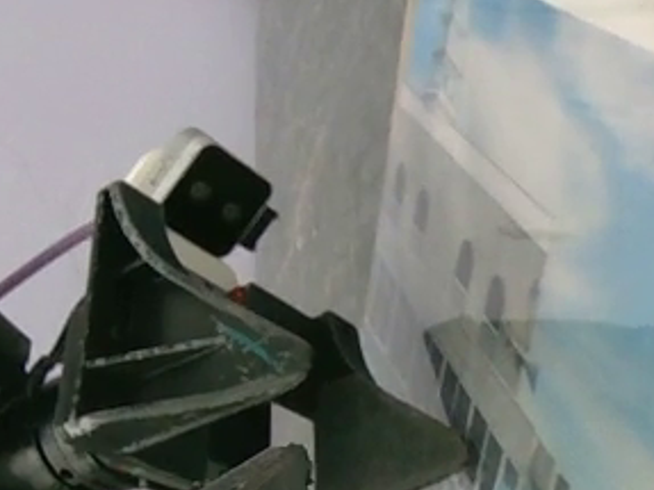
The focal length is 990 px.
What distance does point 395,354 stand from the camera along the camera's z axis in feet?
1.538

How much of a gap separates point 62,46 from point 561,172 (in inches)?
29.47

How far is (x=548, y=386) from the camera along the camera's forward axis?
30.7 centimetres

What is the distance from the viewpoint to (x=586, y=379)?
282mm

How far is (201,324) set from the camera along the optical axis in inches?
13.50

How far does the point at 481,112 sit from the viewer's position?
1.240 feet

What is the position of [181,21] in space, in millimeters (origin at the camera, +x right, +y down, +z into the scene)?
(-127, -206, 1007)

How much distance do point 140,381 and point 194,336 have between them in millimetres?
24

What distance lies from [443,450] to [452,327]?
2.03 inches

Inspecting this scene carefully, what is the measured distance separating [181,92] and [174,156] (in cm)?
56.5

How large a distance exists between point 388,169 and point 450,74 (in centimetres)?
9.0

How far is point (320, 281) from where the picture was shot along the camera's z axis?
65.1cm

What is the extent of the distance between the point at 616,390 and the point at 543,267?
0.063m

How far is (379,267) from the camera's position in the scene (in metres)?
0.498

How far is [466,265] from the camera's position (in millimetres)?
384

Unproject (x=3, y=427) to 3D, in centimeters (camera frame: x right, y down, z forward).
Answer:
(-12.5, 7.4, 42.7)

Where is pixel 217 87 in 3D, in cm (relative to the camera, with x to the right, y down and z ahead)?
(-9.5, -14.6, 100.2)

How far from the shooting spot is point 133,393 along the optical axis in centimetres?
34.4
